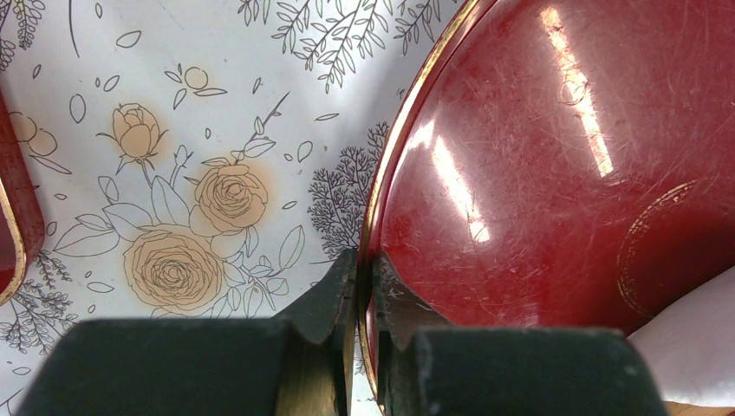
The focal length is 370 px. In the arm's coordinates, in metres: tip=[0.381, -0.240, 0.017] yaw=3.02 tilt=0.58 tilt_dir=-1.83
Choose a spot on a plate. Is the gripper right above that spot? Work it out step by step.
Plate: at (537, 173)
Where the gripper would land: (363, 254)
Offset right in the image ≈ 0.068 m
Offset up in the image ≈ 0.035 m
Image right, in the arm's axes = (cos(yaw), sin(yaw)) = (cos(3.02), sin(3.02)) = (-0.993, 0.121)
Image up, in the arm's axes = (-sin(yaw), cos(yaw)) = (-0.121, -0.993)
Move = offset right × image right + offset up × image up = 0.068 × (-0.993, 0.121) + 0.035 × (-0.121, -0.993) = (-0.072, -0.027) m
Target = tip + move = (0.381, -0.240) + (-0.072, -0.027) = (0.309, -0.267) m
Distance to move = √((-0.072)² + (-0.027)²) = 0.077 m
Lined up (within 0.02 m)? 0.077 ≥ 0.02, so no
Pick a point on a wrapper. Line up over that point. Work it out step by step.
Wrapper: at (693, 338)
Where the gripper would land: (363, 254)
Offset right in the image ≈ 0.133 m
Offset up in the image ≈ -0.030 m
Image right, in the arm's axes = (cos(yaw), sin(yaw)) = (cos(3.02), sin(3.02)) = (-0.993, 0.121)
Image up, in the arm's axes = (-sin(yaw), cos(yaw)) = (-0.121, -0.993)
Move = offset right × image right + offset up × image up = 0.133 × (-0.993, 0.121) + (-0.030) × (-0.121, -0.993) = (-0.128, 0.046) m
Target = tip + move = (0.381, -0.240) + (-0.128, 0.046) = (0.253, -0.194) m
Distance to move = √((-0.128)² + 0.046²) = 0.136 m
Already lined up (within 0.02 m)? 0.136 ≥ 0.02, so no
